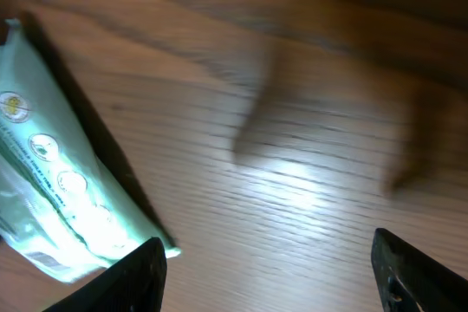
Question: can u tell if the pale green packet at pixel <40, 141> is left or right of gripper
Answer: Left, I think.

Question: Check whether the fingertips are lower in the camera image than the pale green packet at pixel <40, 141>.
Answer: Yes.

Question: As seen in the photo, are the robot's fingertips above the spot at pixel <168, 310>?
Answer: Yes.

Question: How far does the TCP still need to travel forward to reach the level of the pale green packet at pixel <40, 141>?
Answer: 1.5 in.

